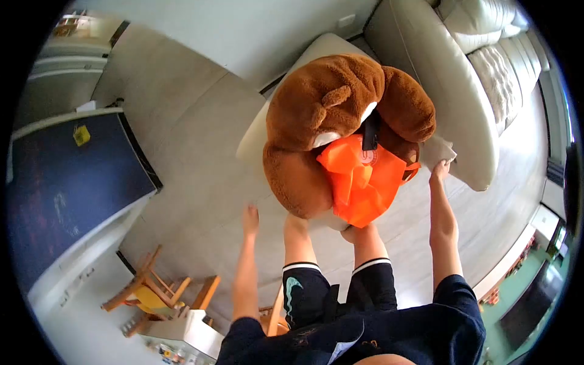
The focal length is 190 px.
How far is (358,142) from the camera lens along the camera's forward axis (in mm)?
555

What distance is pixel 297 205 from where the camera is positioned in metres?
0.54

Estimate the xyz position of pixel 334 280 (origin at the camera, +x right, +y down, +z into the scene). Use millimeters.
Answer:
(359, 782, 1428)

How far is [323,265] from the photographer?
1316 mm

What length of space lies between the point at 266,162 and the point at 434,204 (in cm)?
50.4

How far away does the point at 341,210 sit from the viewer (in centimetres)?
65.2

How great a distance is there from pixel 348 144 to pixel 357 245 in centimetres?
40.2

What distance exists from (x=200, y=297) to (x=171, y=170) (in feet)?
3.71

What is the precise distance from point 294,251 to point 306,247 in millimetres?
48

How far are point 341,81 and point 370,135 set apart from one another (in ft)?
0.98

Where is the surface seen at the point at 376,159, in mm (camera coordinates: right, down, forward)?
(296, -102, 611)

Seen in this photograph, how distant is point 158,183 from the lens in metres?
1.24

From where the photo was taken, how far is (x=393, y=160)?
576 millimetres

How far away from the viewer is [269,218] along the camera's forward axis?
1.31 meters

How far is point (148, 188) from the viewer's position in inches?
49.34

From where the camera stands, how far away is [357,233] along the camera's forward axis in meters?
0.70

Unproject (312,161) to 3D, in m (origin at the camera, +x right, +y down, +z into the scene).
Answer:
(0.060, -0.080, 0.552)

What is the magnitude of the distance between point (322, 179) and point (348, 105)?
0.856 feet
